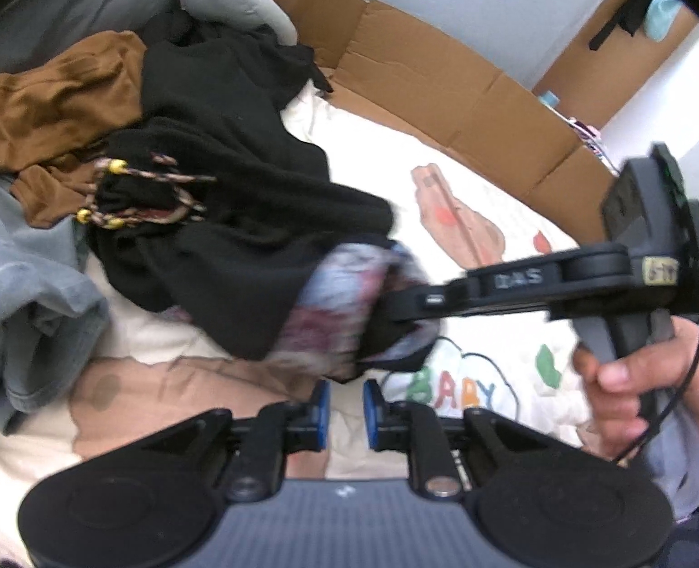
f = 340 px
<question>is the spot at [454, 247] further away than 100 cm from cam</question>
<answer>no</answer>
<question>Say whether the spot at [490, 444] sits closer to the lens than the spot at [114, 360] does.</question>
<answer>yes</answer>
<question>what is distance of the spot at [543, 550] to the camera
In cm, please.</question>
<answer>approx. 3.3 cm</answer>
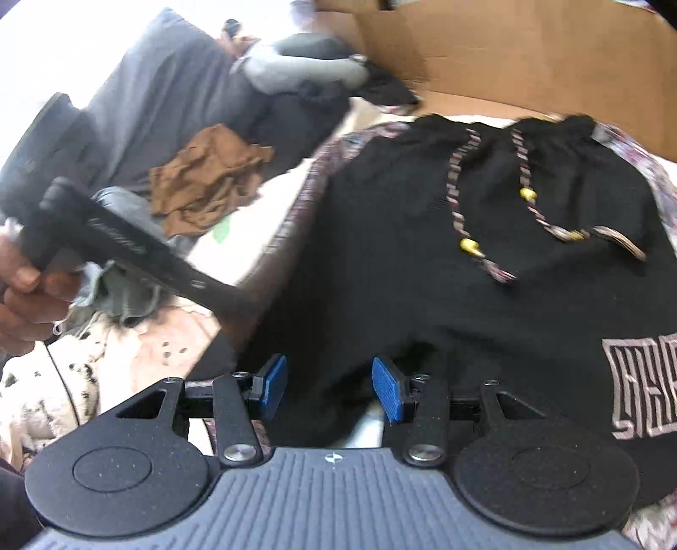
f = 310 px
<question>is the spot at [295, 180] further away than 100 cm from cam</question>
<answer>no</answer>
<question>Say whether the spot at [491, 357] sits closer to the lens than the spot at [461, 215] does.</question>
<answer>yes</answer>
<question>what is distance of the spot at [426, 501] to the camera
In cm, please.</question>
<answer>approx. 4.4 cm</answer>
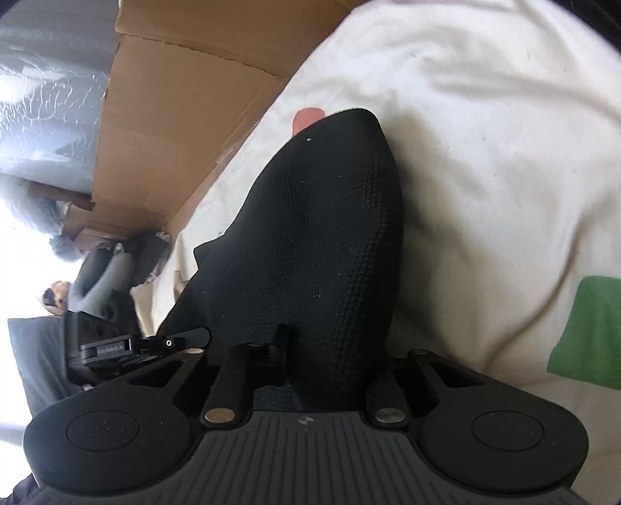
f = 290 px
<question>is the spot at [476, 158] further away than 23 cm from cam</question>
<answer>no</answer>
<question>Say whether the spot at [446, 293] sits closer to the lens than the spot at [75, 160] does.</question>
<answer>yes</answer>
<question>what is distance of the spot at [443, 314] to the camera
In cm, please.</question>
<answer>approx. 10.6 cm</answer>
